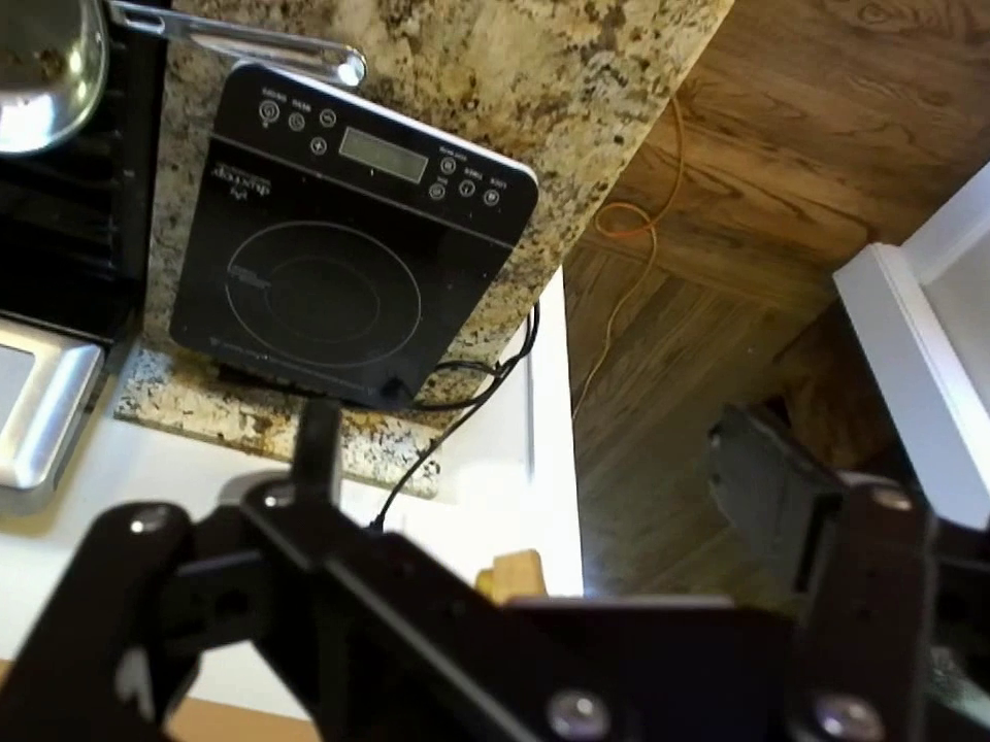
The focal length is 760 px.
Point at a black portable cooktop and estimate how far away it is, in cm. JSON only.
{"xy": [362, 214], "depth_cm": 70.9}
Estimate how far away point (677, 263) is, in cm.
197.1
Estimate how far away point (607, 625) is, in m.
0.09
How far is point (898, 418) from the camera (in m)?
1.64
